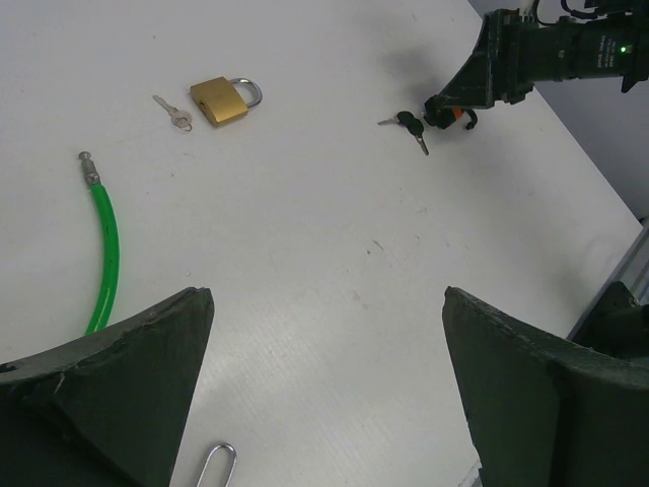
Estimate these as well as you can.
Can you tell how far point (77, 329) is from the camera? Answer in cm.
About 29.8 cm.
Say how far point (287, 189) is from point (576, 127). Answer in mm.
About 592 mm.
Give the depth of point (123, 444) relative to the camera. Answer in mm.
About 87 mm.
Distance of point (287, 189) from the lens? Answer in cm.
About 41.6 cm.
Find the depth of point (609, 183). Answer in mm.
About 711 mm.
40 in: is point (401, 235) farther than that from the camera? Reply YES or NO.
NO.
